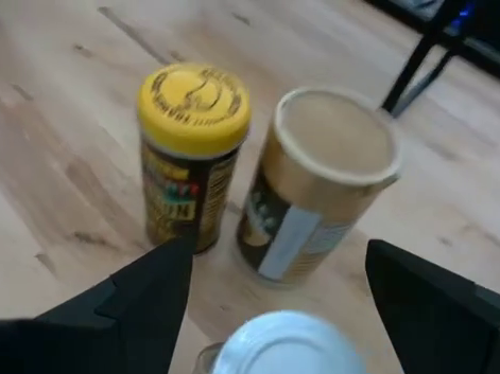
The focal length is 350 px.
Q: If I crop a thin strip at a time from the left side, which of the tan-lidded jar near (328, 162) or the yellow-lidded jar near (194, 99) stays in the picture longer?
A: the tan-lidded jar
Q: If a hand at the photo's centre retreats from the tan-lidded jar near (328, 162), does it go right or left?
A: left
